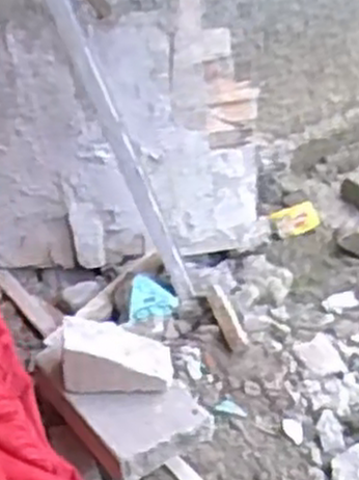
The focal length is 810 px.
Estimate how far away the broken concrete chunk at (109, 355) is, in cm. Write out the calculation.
Endpoints: (60, 356), (171, 356)
Physical size ≈ 20.7 cm
Apparent size = 171 - 60 = 111 px
Distance from the camera = focal length * physical size / apparent size = 810 * 20.7 / 111 = 151.1 cm
